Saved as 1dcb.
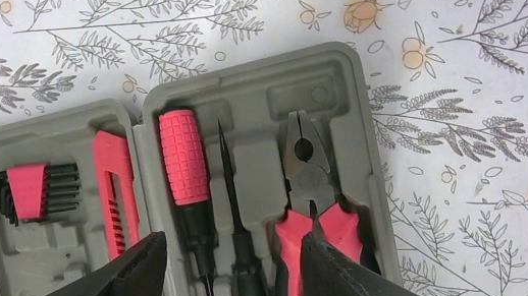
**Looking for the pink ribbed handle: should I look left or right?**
Left

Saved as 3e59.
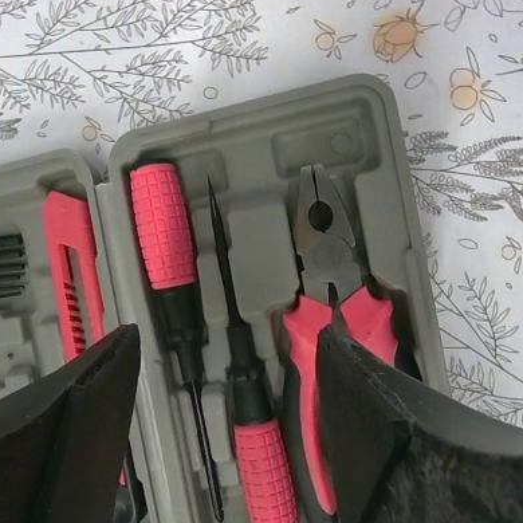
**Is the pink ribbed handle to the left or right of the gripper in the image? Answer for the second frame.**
Left

